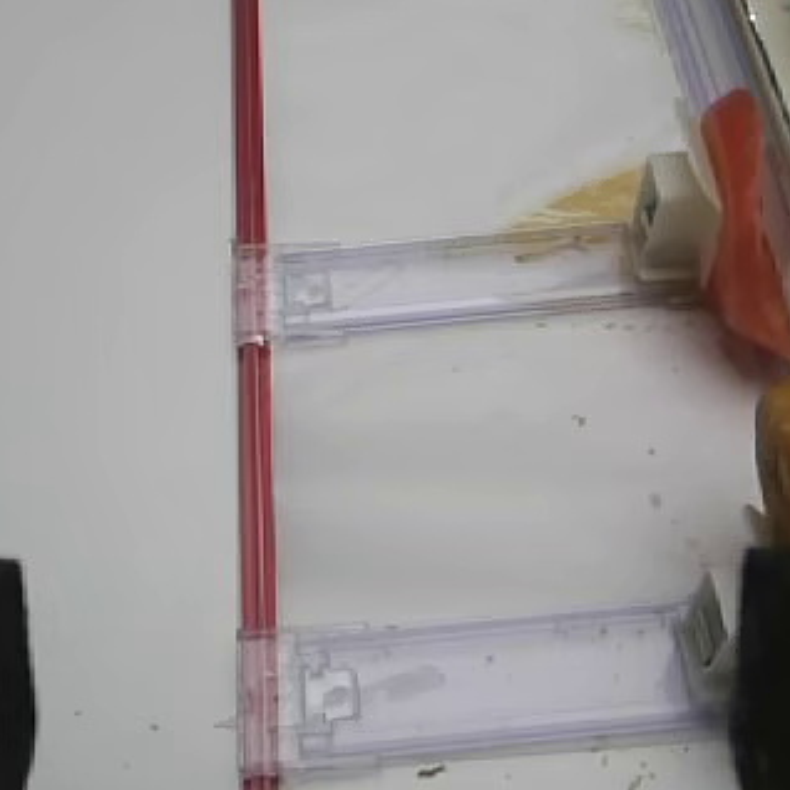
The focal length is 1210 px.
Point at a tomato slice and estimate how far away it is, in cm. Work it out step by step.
Location: (746, 291)
Edges: (717, 103), (754, 343)
Apparent size = √((754 − 717)² + (343 − 103)²) = 243 px
Real size ≈ 7.5 cm
Depth = focal length × real size / apparent size = 1210 × 7.5 / 243 = 37.3 cm
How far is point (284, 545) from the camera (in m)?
0.36
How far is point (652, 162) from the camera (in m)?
0.37
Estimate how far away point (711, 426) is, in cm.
37.1
